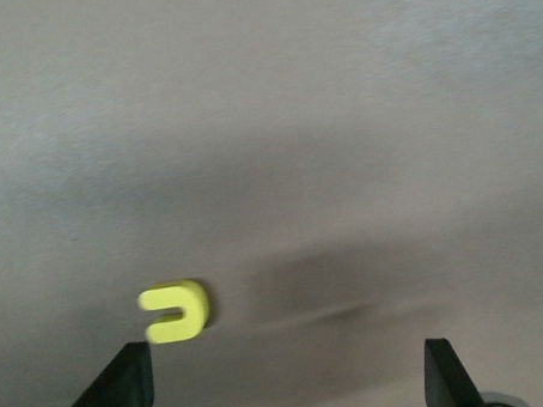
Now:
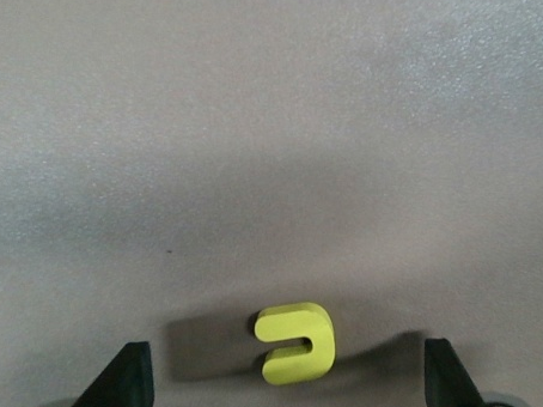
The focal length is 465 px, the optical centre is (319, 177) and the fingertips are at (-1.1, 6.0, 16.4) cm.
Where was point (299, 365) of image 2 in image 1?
[178, 328]
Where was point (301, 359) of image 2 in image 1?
[179, 324]
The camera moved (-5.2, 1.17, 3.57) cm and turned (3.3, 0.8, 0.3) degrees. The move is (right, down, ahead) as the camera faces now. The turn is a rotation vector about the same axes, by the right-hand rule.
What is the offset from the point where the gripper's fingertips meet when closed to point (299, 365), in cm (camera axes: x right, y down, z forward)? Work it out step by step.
Same point in image 1: (178, 328)
Lens distortion: small
Without the rotation = (178, 328) rotated by (-3.3, -0.8, -0.3) degrees = (169, 360)
Parallax in x = 169 - 299 = -130 px
Pixels from centre = 169 - 319 = -150 px
Depth = (focal length × move right - pixels from centre × move ahead) / parallax = (465 × (-5.2) - (-150) × 3.57) / (-130) = (-2418 - (-535.5)) / (-130) = -1882.5 / (-130) = 14.5 cm
Right of the camera = (x - centre x) × depth / focal length = (299 - 319) × 14.5 / 465 = -0.6 cm
Down from the camera = (y - centre y) × depth / focal length = (365 - 177) × 14.5 / 465 = 5.9 cm
Offset = (right, down, depth) - fingertips = (-0.6, 5.9, 14.5) - (-1.1, 6.0, 16.4) = (0.5, -0.1, -1.9) cm
Between the fingers? yes
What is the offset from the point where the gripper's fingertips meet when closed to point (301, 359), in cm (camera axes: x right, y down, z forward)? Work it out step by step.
Same point in image 1: (179, 324)
Lens distortion: small
Without the rotation = (179, 324) rotated by (-3.3, -0.8, -0.3) degrees = (170, 356)
Parallax in x = 170 - 301 = -131 px
Pixels from centre = 170 - 319 = -149 px
Depth = (focal length × move right - pixels from centre × move ahead) / parallax = (465 × (-5.2) - (-149) × 3.57) / (-131) = (-2418 - (-531.93)) / (-131) = -1886.07 / (-131) = 14.4 cm
Right of the camera = (x - centre x) × depth / focal length = (301 - 319) × 14.4 / 465 = -0.6 cm
Down from the camera = (y - centre y) × depth / focal length = (359 - 177) × 14.4 / 465 = 5.6 cm
Offset = (right, down, depth) - fingertips = (-0.6, 5.6, 14.4) - (-1.1, 6.0, 16.4) = (0.5, -0.4, -2.0) cm
Between the fingers? yes
